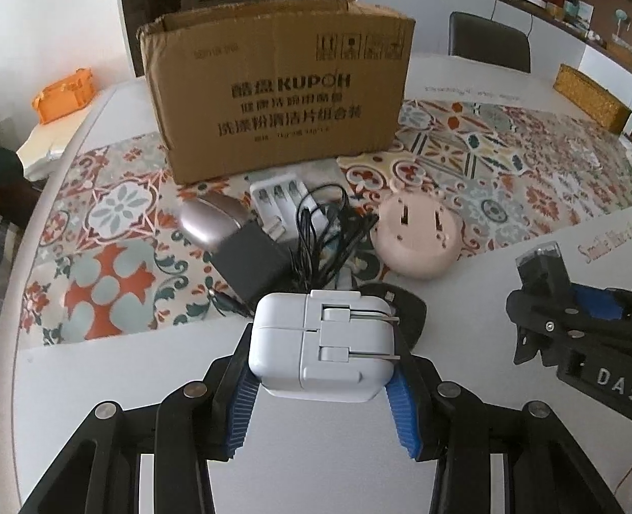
Query: Camera-to-round pink case at (414,239) range?
A) 20.9 cm B) 41.8 cm
Result: A
Query: Please report the distance between the lens and the dark power brick at (248,264).
A) 12.6 cm B) 19.5 cm C) 30.1 cm D) 8.1 cm
Result: B
Query: Tell me the distance between the camera and the patterned mat at (502,159).
A) 34.2 cm B) 17.1 cm
Result: A
Query: Is the white table at (100,373) more remote from the camera than the open cardboard box at (276,93)?
A) Yes B) No
Result: B
